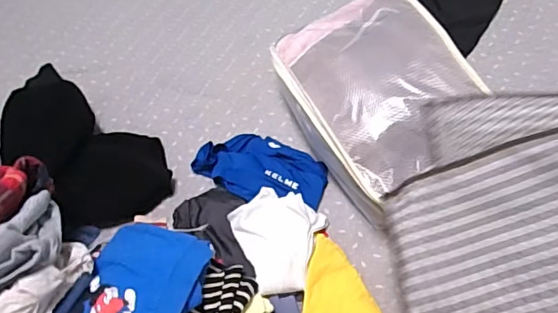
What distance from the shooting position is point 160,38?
1.24 meters

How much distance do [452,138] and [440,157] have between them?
0.04 m

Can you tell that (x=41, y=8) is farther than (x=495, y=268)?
Yes

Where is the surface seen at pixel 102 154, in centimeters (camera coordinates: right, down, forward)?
(-37.5, -0.4, 107.8)

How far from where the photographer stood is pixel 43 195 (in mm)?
861

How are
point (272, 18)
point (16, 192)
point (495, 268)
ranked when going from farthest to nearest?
point (272, 18), point (16, 192), point (495, 268)

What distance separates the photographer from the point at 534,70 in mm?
1022

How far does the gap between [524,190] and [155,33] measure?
96.9cm

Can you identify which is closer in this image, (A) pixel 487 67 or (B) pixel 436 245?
(B) pixel 436 245

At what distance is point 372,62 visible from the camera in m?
0.89

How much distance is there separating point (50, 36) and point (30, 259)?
73.4 centimetres

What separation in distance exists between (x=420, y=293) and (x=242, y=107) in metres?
0.64

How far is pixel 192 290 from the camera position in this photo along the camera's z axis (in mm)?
813

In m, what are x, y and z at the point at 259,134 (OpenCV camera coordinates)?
(-0.040, -0.049, 1.081)

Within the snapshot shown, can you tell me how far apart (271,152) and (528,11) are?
0.70m

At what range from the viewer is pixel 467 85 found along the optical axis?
0.86m

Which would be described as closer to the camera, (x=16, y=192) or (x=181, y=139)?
(x=16, y=192)

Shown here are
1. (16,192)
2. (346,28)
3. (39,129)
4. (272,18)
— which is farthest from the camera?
(272,18)

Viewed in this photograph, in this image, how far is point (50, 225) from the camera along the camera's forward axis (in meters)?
0.87

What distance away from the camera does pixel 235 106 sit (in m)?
1.13

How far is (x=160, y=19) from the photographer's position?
4.134 ft

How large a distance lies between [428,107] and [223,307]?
478 mm

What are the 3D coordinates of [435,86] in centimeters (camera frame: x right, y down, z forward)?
(29.0, -12.8, 84.6)
